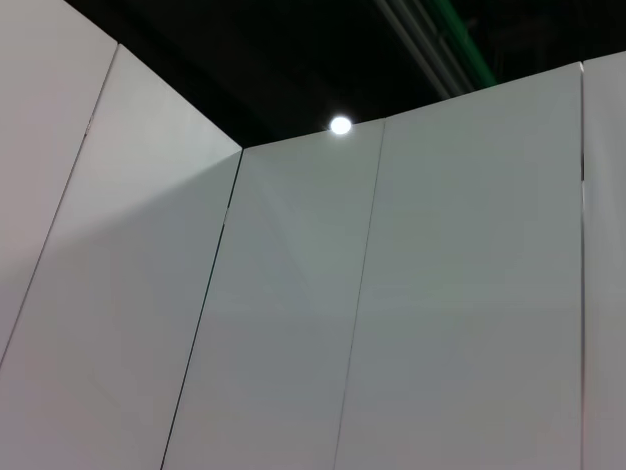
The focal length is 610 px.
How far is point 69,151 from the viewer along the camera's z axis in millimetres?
1106

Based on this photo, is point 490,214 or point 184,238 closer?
point 490,214

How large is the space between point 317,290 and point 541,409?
47.5cm

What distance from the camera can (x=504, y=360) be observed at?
91.3cm

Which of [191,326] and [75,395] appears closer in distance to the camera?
[75,395]

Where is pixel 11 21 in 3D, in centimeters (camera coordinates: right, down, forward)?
(-50.6, -35.9, 103.0)

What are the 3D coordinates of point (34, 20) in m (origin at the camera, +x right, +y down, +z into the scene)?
(-0.485, -0.374, 1.069)

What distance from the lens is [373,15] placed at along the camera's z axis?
106.84 inches

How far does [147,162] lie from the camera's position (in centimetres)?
125.8

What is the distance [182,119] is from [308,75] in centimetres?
227.2

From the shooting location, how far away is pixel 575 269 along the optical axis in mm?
911

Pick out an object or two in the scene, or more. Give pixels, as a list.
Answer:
- ceiling lamp (340,125)

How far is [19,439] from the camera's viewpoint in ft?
3.188

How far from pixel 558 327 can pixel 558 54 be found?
312.2cm

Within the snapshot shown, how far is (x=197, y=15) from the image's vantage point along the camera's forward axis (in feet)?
10.650

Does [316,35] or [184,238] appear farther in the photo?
[316,35]

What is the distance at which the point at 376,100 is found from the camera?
3.625m

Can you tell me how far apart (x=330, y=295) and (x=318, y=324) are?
6.0 centimetres
